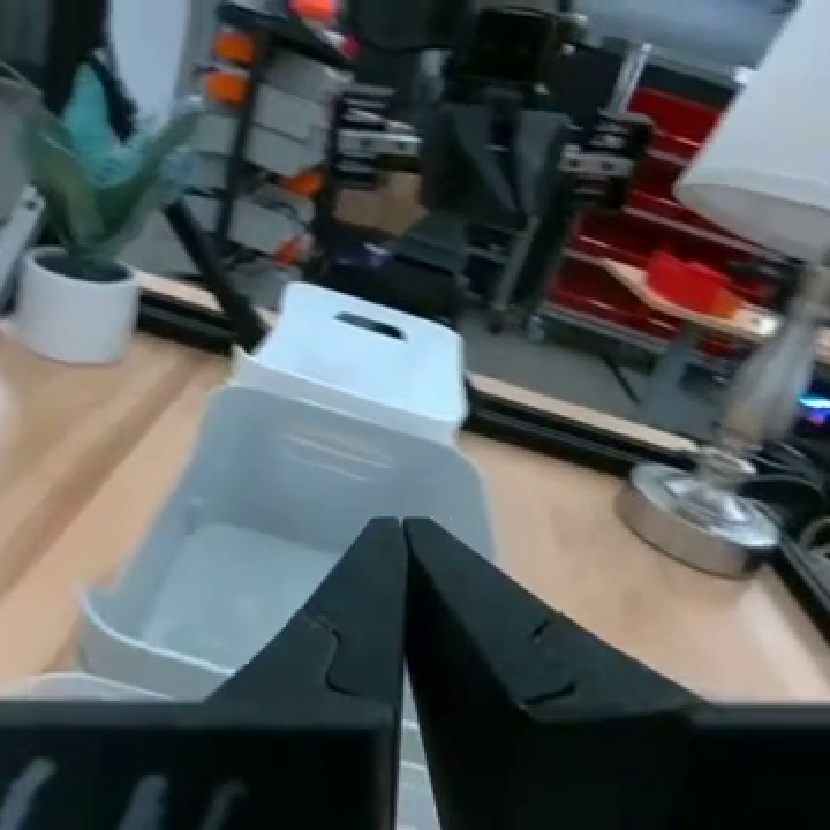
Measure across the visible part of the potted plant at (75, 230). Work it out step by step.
Actual size ≈ 19.7 cm
Edge pixels: (34, 349), (111, 129)
Size in pixels = sqrt((111 - 34)^2 + (349 - 129)^2) = 233 px
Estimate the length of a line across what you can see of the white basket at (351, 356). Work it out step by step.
Actual size ≈ 13.1 cm
Edge pixels: (271, 333), (464, 389)
Size in pixels = sqrt((464 - 271)^2 + (389 - 333)^2) = 201 px
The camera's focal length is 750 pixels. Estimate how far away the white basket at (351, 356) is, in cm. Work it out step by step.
Distance = focal length * actual size / size in pixels = 750 * 13.1 / 201 = 48.9 cm
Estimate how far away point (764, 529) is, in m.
0.613
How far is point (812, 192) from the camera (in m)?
0.459
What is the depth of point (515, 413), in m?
0.752
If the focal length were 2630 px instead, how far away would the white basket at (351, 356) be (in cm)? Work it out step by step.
Distance = focal length * actual size / size in pixels = 2630 * 13.1 / 201 = 171.4 cm
